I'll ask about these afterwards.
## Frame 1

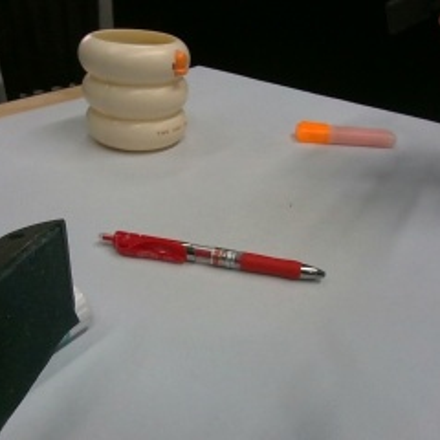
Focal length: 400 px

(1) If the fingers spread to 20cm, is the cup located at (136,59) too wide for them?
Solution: No.
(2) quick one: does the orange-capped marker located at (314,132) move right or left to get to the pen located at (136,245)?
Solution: Left.
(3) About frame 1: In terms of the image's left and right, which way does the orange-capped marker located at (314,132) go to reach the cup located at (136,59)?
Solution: Left.
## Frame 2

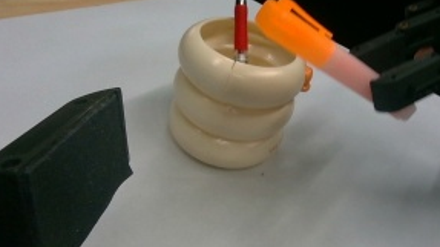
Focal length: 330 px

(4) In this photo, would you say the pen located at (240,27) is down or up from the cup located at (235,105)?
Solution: Up.
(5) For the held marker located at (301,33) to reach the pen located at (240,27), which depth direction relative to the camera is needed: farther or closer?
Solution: Farther.
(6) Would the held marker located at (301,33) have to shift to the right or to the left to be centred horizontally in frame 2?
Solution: Left.
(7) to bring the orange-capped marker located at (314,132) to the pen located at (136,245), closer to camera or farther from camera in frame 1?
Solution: Closer.
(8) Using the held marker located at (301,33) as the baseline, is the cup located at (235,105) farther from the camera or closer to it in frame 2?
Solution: Farther.
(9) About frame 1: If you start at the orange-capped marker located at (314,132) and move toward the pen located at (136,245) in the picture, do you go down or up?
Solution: Down.
